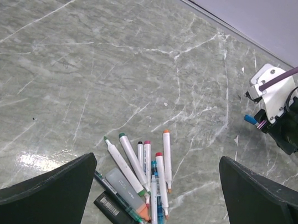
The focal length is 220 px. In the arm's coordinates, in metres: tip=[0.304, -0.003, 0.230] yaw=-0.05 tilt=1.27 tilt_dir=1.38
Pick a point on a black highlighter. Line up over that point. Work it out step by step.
Black highlighter: at (117, 212)
Where the gripper would land: (105, 189)
Error right in the picture: about 0.020 m
Error up in the picture: about -0.031 m
Picture right, in the arm's axes = (cos(yaw), sin(yaw)) = (cos(-0.05), sin(-0.05)) = (0.999, -0.050)
Picture up, in the arm's axes = (-sin(yaw), cos(yaw)) = (0.050, 0.999)
Move = error right * picture right + error up * picture up = 0.020 * (0.999, -0.050) + (-0.031) * (0.050, 0.999) = (0.018, -0.032) m
Target = tip + move = (0.304, -0.003) + (0.018, -0.032) = (0.322, -0.035) m
Length of the move = sqrt(0.018^2 + (-0.032)^2) = 0.037 m
Lined up before the move (within 0.02 m)? 0.037 >= 0.02, so no
